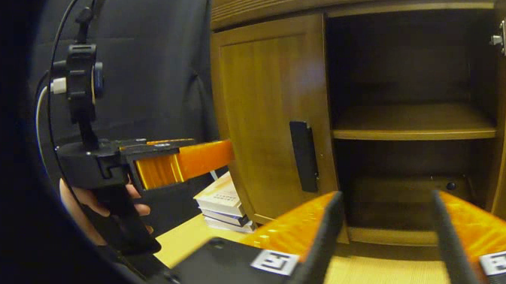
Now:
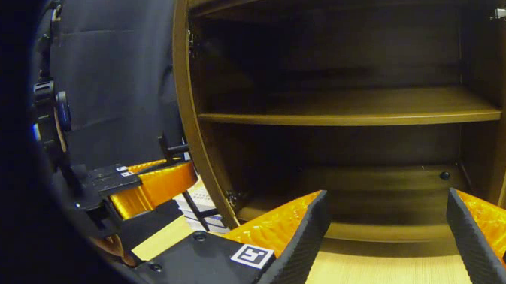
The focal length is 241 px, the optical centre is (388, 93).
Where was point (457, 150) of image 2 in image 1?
[466, 162]
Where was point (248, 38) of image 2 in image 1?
hidden
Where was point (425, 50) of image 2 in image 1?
[436, 67]
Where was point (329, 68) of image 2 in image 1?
[347, 83]
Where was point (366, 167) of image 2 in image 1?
[379, 176]
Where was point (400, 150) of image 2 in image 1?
[412, 161]
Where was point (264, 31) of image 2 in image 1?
hidden
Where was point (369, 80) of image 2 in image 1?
[384, 94]
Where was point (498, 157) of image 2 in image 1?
[494, 171]
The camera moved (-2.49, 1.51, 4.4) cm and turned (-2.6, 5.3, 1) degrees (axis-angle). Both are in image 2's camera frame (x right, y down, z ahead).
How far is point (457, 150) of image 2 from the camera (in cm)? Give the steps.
In image 1: (466, 162)
Lens distortion: too large to triangulate
Depth ≈ 68.4 cm
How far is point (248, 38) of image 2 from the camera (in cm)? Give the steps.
In image 1: hidden, so can't triangulate
Depth ≈ 53.8 cm
